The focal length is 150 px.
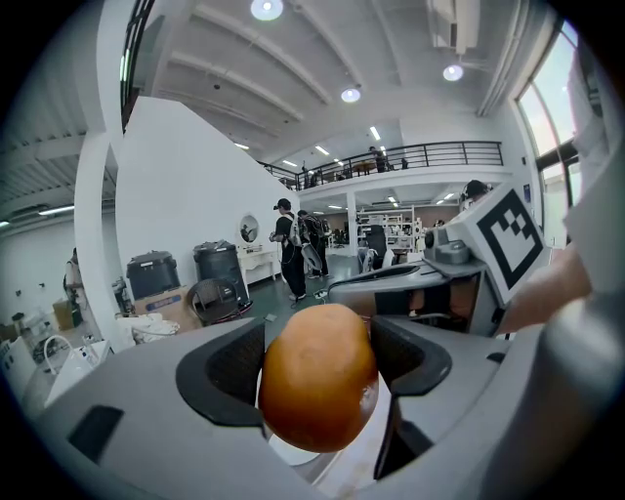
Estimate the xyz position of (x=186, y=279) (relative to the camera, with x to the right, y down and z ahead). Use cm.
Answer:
(-193.5, 47.3, 177.8)

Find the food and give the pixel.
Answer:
[316, 392]

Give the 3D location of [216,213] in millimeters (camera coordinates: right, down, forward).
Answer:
(-1652, -588, 2173)

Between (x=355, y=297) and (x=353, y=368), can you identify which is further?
(x=355, y=297)

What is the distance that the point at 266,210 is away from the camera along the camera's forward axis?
120.98 inches

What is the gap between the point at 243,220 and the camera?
8.614 feet

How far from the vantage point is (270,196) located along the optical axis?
3146mm

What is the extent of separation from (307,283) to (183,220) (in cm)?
244.4

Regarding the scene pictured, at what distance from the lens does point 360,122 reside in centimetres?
436.4

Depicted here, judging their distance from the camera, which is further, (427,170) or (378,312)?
(427,170)

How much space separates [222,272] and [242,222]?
4.153ft

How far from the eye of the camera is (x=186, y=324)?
1137 mm

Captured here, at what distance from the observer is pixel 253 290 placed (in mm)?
2664

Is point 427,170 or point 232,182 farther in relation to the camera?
point 427,170

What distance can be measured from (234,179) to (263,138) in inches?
211.60

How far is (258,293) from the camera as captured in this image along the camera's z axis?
253.2 cm

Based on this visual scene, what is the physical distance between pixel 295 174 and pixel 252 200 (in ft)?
12.648

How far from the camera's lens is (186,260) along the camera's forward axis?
178.9 centimetres
